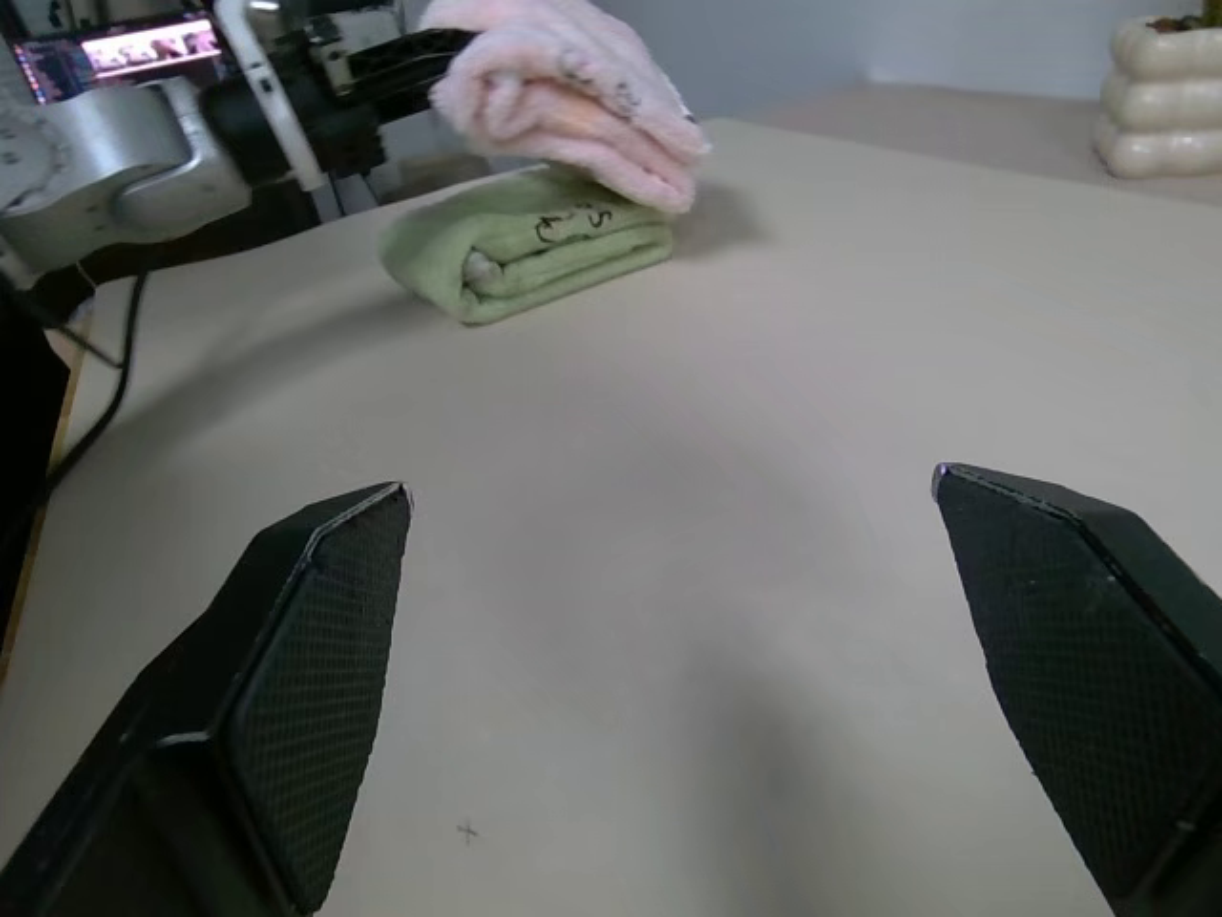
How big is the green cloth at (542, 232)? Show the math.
Real size: about 14.0 cm
Edges: (402, 284), (628, 202)
Apparent size = sqrt((628 - 402)^2 + (284 - 202)^2) = 240 px
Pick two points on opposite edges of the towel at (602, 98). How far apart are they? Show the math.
Real size: about 13.3 cm
Edges: (461, 52), (701, 131)
Apparent size = sqrt((701 - 461)^2 + (131 - 52)^2) = 253 px
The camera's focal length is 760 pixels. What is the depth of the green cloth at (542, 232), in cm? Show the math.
Depth = focal length * real size / apparent size = 760 * 14.0 / 240 = 44.3 cm
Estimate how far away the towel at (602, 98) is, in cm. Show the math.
Depth = focal length * real size / apparent size = 760 * 13.3 / 253 = 40.0 cm
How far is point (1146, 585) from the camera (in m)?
0.064
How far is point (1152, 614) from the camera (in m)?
0.062
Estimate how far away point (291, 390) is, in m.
0.388
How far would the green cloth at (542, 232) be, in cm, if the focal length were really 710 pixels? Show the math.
Depth = focal length * real size / apparent size = 710 * 14.0 / 240 = 41.4 cm
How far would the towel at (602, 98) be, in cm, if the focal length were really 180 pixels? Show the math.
Depth = focal length * real size / apparent size = 180 * 13.3 / 253 = 9.5 cm
